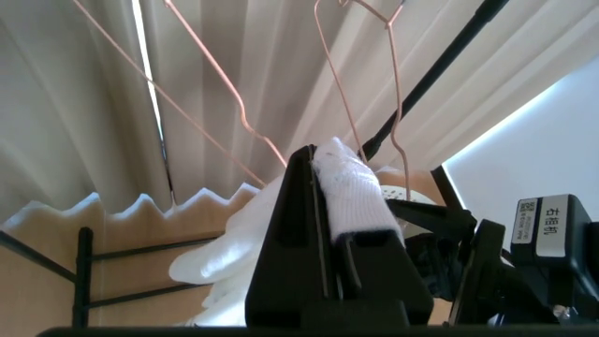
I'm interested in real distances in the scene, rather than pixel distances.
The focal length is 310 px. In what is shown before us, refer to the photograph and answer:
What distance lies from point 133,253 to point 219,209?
0.363 metres

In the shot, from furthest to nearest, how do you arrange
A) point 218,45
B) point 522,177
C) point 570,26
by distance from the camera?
1. point 522,177
2. point 570,26
3. point 218,45

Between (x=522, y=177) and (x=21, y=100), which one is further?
(x=522, y=177)

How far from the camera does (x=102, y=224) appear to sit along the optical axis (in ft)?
3.807

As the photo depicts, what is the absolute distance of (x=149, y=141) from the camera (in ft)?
2.831

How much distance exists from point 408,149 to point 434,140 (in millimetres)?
121

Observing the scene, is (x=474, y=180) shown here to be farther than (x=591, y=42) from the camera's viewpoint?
Yes

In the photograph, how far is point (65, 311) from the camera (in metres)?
0.984

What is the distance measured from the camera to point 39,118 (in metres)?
0.748

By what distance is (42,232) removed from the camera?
1091 millimetres

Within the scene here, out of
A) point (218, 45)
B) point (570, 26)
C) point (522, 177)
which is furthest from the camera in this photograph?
point (522, 177)

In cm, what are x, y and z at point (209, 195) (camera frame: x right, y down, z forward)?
(-37.8, 11.7, 133.2)

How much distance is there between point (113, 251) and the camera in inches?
44.15

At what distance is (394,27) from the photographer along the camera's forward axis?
0.698 meters

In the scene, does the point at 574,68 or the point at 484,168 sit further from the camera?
the point at 484,168

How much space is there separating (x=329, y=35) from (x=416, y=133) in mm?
741

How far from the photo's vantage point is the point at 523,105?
49.17 inches

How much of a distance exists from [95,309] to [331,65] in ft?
3.598

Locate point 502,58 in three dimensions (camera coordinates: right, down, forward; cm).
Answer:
(65.1, -34.6, 94.1)

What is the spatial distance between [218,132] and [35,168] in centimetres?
57.2

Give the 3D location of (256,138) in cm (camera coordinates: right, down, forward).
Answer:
(-12.4, -9.9, 98.3)

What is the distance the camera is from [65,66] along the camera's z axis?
63.4 cm

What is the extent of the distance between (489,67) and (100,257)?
4.906 ft
